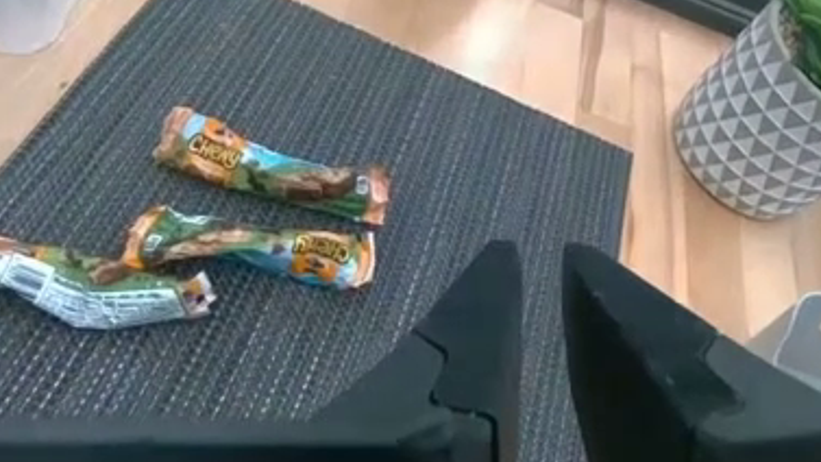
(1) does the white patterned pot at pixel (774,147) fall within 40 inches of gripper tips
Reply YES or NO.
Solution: YES
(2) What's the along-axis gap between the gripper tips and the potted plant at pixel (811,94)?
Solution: 13.6 inches
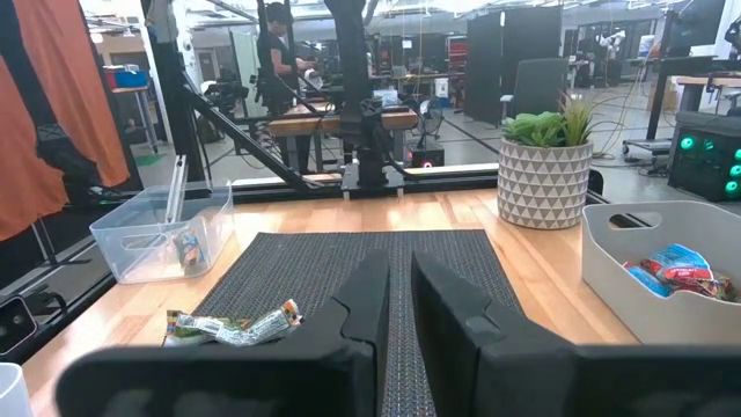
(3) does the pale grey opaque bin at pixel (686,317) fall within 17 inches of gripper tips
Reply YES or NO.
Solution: YES
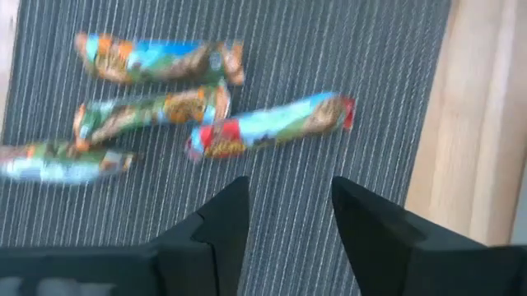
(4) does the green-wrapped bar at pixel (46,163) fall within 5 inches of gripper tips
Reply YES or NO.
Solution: NO
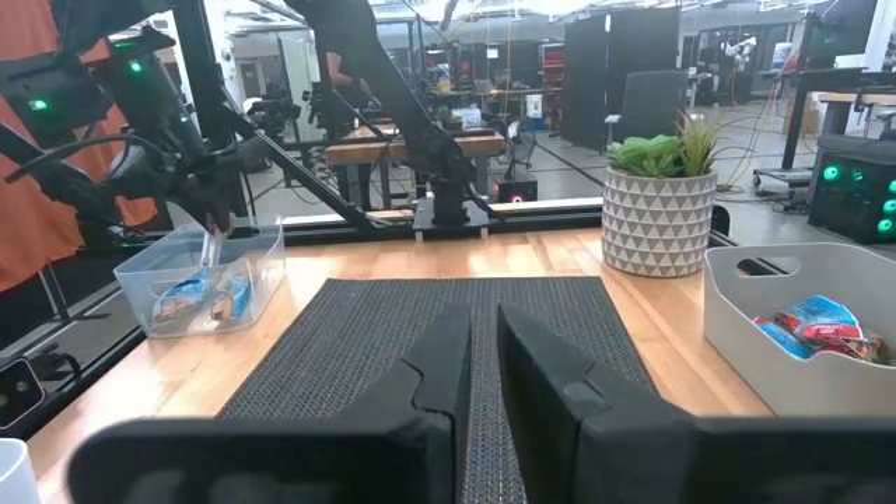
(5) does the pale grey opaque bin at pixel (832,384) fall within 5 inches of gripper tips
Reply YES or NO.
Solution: NO
